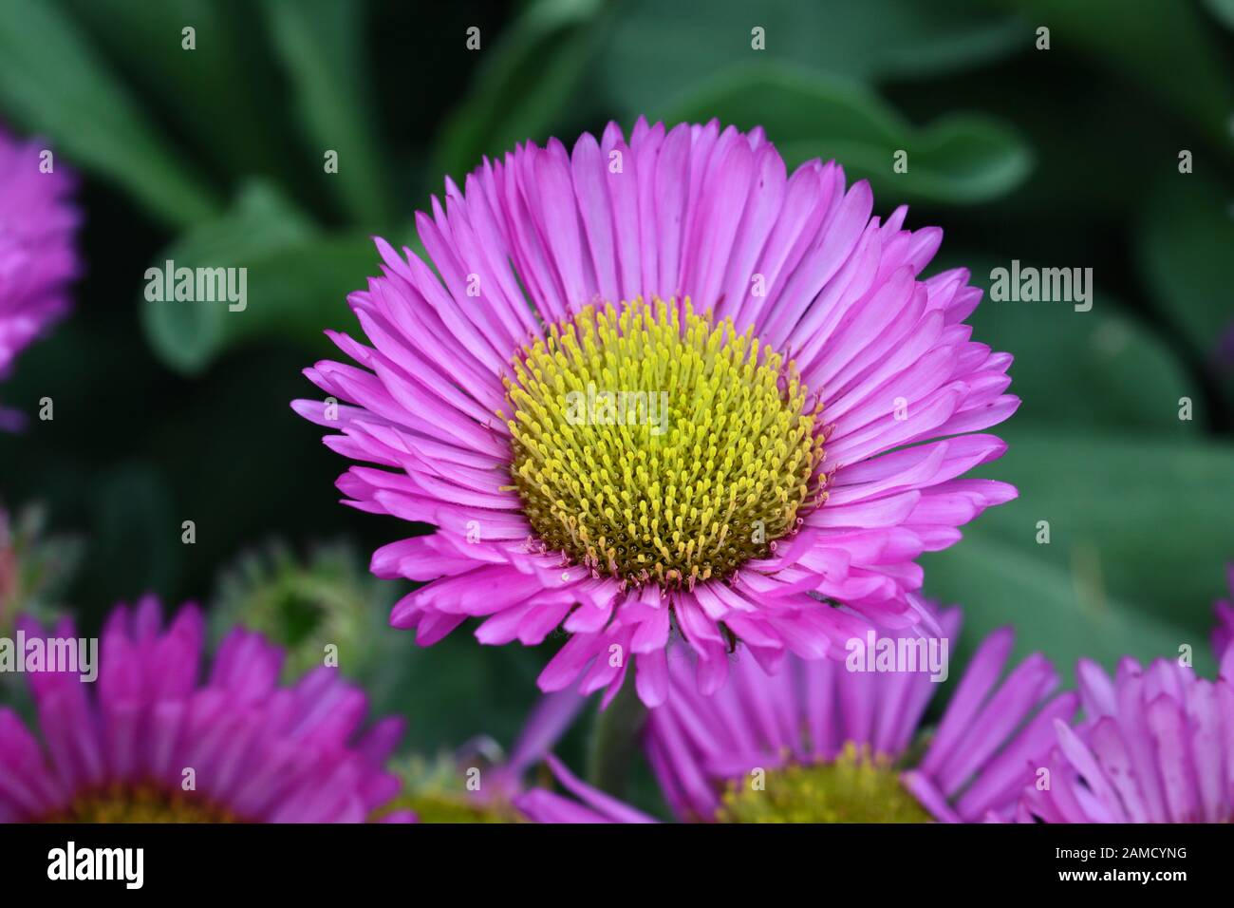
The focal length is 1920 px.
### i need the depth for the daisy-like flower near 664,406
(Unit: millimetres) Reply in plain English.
Maybe 109 millimeters.

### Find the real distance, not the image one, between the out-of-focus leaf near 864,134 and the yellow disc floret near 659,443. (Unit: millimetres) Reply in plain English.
~39 millimeters

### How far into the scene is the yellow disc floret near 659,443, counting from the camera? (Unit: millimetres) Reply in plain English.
109 millimeters.

